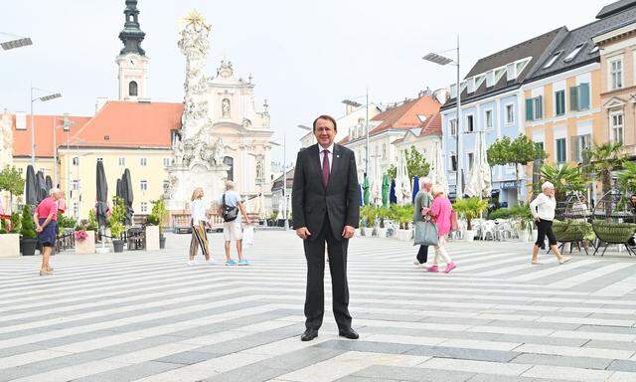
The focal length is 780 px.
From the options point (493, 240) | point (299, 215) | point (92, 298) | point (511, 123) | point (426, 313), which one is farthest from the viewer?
point (511, 123)

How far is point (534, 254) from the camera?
16.1m

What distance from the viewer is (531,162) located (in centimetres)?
5000

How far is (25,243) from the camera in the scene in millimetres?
24484

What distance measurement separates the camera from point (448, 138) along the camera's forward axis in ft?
207

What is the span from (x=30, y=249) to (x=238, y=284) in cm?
1404

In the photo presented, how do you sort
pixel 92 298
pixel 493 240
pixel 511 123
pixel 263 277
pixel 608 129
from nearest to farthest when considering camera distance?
pixel 92 298 < pixel 263 277 < pixel 493 240 < pixel 608 129 < pixel 511 123

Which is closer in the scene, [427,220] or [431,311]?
[431,311]

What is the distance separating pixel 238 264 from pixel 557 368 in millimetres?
12559

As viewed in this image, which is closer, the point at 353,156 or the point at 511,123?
the point at 353,156

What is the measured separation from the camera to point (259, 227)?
2904 inches

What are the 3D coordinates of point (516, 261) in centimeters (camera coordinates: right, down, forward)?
(437, 154, 1719)

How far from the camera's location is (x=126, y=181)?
3212cm

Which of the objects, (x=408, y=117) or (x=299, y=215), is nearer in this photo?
(x=299, y=215)

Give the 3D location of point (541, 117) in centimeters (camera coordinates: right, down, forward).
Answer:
(1425, -466, 4984)

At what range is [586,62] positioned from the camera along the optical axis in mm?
44312

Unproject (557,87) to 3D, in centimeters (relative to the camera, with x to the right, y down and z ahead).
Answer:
(1477, -639, 4803)

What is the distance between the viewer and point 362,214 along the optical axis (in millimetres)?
38938

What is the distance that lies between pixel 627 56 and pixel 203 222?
99.6ft

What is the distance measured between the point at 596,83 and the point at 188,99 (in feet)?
129

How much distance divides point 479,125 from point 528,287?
47.5 meters

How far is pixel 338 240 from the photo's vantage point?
7.43 m

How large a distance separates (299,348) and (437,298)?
157 inches
